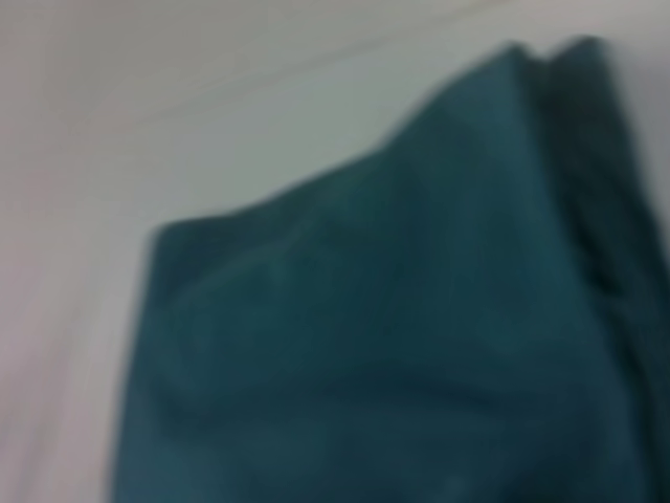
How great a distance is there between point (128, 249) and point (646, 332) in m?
0.335

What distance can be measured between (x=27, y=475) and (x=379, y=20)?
36.2 cm

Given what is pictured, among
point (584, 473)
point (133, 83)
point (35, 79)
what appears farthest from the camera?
point (35, 79)

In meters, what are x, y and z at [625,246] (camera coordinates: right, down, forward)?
(0.105, -0.002, 0.238)

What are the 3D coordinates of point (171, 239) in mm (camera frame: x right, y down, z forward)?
(-105, -9, 393)

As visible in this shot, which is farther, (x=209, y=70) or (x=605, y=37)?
(x=209, y=70)

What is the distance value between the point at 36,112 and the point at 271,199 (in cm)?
38.2

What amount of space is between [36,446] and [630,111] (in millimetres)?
392

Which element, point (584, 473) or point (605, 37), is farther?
point (605, 37)

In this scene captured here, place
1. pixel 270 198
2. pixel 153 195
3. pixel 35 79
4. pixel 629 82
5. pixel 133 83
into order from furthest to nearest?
pixel 35 79 → pixel 133 83 → pixel 153 195 → pixel 270 198 → pixel 629 82

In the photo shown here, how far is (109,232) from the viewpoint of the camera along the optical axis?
1.521ft

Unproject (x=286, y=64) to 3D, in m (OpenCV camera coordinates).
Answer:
(-0.036, -0.123, 0.415)

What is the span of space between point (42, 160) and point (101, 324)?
0.229 m

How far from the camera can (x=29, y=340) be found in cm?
47.4

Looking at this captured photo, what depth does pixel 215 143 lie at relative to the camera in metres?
0.429

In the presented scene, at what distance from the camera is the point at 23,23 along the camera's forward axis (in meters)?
0.748

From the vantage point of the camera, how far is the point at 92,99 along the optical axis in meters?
0.564

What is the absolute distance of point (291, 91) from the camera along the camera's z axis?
0.402m

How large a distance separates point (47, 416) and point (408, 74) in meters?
0.315

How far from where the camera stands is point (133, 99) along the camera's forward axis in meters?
0.520

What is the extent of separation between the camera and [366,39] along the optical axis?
0.377 meters

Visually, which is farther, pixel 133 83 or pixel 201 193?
pixel 133 83

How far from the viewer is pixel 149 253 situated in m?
0.411
